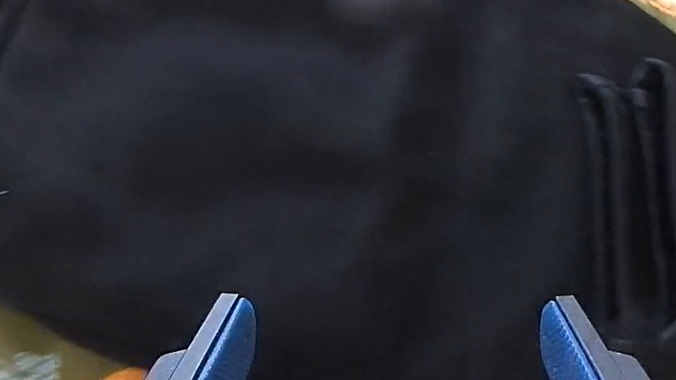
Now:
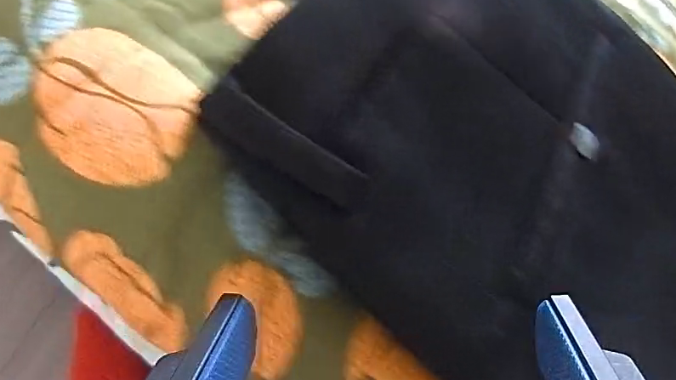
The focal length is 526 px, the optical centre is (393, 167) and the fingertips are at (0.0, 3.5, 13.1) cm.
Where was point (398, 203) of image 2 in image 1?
out of view
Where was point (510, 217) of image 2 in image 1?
out of view
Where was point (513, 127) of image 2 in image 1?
out of view
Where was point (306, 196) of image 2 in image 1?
out of view
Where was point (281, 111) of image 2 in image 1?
out of view
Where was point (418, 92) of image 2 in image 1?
out of view
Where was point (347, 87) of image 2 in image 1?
out of view
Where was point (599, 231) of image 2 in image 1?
[55, 55]
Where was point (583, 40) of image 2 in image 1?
out of view
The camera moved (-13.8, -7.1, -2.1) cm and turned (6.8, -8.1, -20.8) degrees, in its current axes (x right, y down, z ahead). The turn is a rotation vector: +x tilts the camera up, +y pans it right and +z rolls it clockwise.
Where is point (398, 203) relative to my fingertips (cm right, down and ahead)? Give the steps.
In image 1: out of view, so can't triangulate
Depth ≈ 14.4 cm
Right of the camera = (x - centre x) * depth / focal length = (398 - 393) * 14.4 / 526 = 0.1 cm
Down from the camera = (y - centre y) * depth / focal length = (203 - 167) * 14.4 / 526 = 1.0 cm
From the fingertips = (right, down, depth) - fingertips = (0.1, 1.0, 14.4) - (0.0, 3.5, 13.1) = (0.1, -2.5, 1.3) cm
Would the fingertips close on that exact spot? no
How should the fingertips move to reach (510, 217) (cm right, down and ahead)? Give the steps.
In image 1: out of view, so can't triangulate
Depth ≈ 15.8 cm
Right of the camera = (x - centre x) * depth / focal length = (510 - 393) * 15.8 / 526 = 3.5 cm
Down from the camera = (y - centre y) * depth / focal length = (217 - 167) * 15.8 / 526 = 1.5 cm
From the fingertips = (right, down, depth) - fingertips = (3.5, 1.5, 15.8) - (0.0, 3.5, 13.1) = (3.5, -2.0, 2.7) cm
Would the fingertips close on that exact spot? no
